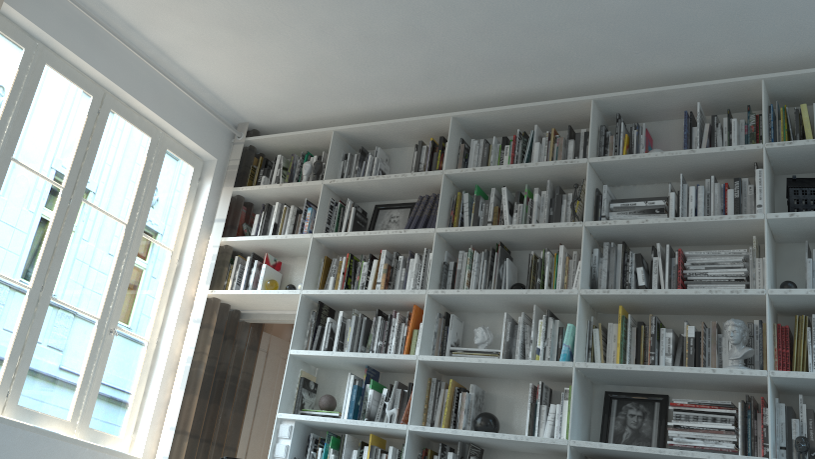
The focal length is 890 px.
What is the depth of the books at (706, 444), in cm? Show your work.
Edges: (666, 441), (737, 447)
True size ≈ 32.2 cm
Size in pixels = √((737 - 666)² + (447 - 441)²) = 71 px
Depth = focal length × true size / size in pixels = 890 × 32.2 / 71 = 403.6 cm
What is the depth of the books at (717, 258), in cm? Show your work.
Edges: (685, 257), (749, 257)
True size ≈ 31.3 cm
Size in pixels = 749 - 685 = 64 px
Depth = focal length × true size / size in pixels = 890 × 31.3 / 64 = 435.3 cm
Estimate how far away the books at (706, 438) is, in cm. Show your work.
Edges: (668, 437), (736, 442)
True size ≈ 31.0 cm
Size in pixels = √((736 - 668)² + (442 - 437)²) = 68 px
Depth = focal length × true size / size in pixels = 890 × 31.0 / 68 = 405.7 cm
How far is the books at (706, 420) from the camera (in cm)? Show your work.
Edges: (669, 418), (735, 423)
True size ≈ 30.1 cm
Size in pixels = √((735 - 669)² + (423 - 418)²) = 66 px
Depth = focal length × true size / size in pixels = 890 × 30.1 / 66 = 405.9 cm
